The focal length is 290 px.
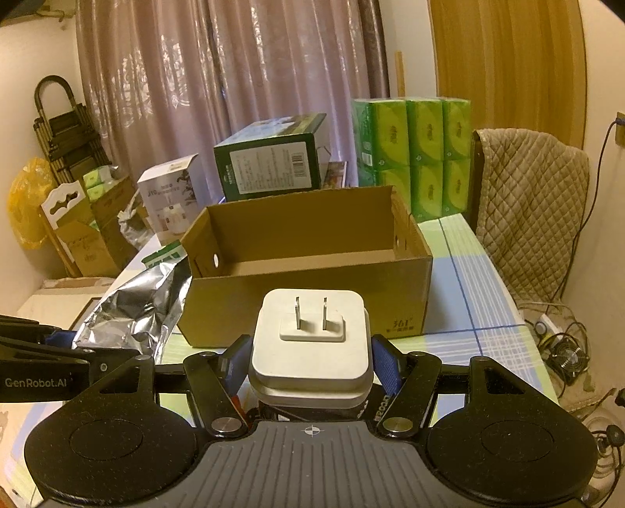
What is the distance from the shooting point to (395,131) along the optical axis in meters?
0.481

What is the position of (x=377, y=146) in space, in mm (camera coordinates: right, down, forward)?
(117, -226, 491)

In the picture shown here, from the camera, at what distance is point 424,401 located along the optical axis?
0.213 ft

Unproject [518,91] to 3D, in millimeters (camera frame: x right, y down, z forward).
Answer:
(518, -452, 493)

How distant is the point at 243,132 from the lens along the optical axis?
23.59 inches

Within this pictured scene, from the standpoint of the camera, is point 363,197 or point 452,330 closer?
point 452,330

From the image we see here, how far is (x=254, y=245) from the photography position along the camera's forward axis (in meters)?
0.537

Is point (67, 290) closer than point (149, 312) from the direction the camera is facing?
No

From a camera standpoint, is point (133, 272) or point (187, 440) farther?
point (133, 272)

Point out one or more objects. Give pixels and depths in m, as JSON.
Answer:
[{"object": "white plug adapter", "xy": [311, 335], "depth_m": 0.122}]

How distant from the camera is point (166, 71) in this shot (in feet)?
3.948

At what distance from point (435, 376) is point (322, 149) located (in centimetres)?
59.5

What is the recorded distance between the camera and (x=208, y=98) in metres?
1.300

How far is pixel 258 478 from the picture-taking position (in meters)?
0.041

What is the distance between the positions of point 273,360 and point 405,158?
51.0 centimetres

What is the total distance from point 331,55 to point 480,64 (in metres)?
0.914

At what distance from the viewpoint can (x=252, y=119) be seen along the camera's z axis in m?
1.405

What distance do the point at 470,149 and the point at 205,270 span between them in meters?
0.644
